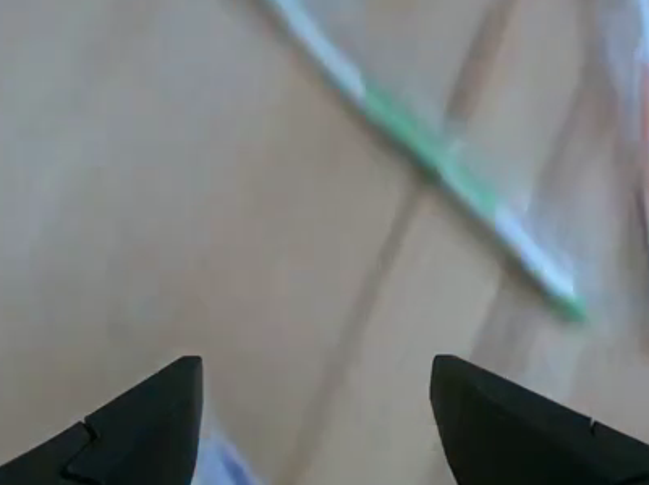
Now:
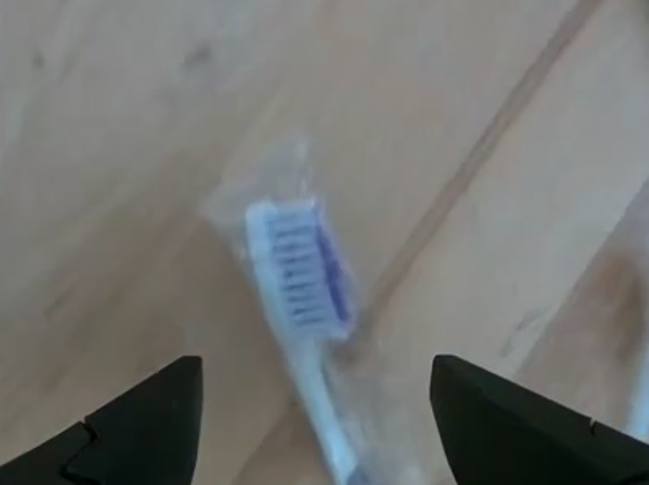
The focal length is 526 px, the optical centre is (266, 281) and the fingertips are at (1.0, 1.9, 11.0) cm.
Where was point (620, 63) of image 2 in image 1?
[437, 262]
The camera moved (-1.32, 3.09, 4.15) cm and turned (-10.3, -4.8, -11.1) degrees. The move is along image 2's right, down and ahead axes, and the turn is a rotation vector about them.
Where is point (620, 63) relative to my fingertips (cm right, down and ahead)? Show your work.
Match in image 1: (437, 262)
Lens distortion: small
Corrected for the turn = (437, 262) rotated by (10.3, 4.8, 11.1) degrees = (500, 204)
Disparity in y = 204 − 63 = 141 px
Pixels from centre = 204 − 281 = -77 px
Depth = (focal length × move down − pixels from centre × move ahead) ÷ disparity = (526 × 3.09 − (-77) × 4.15) ÷ 141 = (1625.34 − (-319.55)) ÷ 141 = 1944.89 ÷ 141 = 13.8 cm
Right of the camera = (x − centre x) × depth ÷ focal length = (620 − 266) × 13.8 ÷ 526 = 9.3 cm
Down from the camera = (y − centre y) × depth ÷ focal length = (63 − 281) × 13.8 ÷ 526 = -5.7 cm
From the fingertips = (right, down, depth) − fingertips = (9.3, -5.7, 13.8) − (1.0, 1.9, 11.0) = (8.3, -7.6, 2.8) cm
If I closed now, would that point be between the fingertips? no
